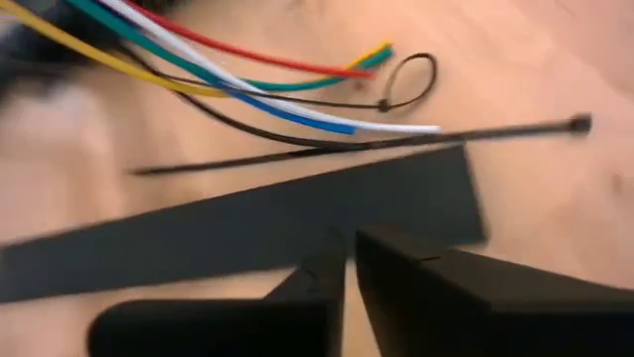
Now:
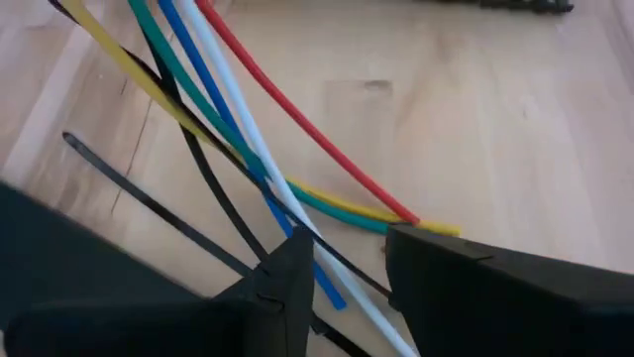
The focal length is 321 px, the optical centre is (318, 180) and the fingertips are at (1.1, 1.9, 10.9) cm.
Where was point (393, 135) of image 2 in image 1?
[323, 24]
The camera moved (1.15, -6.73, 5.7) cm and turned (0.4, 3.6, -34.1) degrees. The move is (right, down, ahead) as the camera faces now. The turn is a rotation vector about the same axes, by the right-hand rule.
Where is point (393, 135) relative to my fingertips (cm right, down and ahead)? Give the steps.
Match in image 1: (323, 24)
Lens distortion: small
With the camera's turn undone = (323, 24) rotated by (-0.4, -3.6, 34.1) degrees = (389, 51)
Parallax in y = 51 - 135 = -84 px
Pixels from centre = 51 - 180 = -129 px
Depth = (focal length * move down - pixels from centre * move ahead) / parallax = (321 * (-6.73) - (-129) * 5.7) / (-84) = (-2160.33 - (-735.3)) / (-84) = -1425.03 / (-84) = 17.0 cm
Right of the camera = (x - centre x) * depth / focal length = (393 - 318) * 17.0 / 321 = 4.0 cm
Down from the camera = (y - centre y) * depth / focal length = (135 - 180) * 17.0 / 321 = -2.4 cm
Offset = (right, down, depth) - fingertips = (4.0, -2.4, 17.0) - (1.1, 1.9, 10.9) = (2.9, -4.3, 6.1) cm
Between the fingers? no
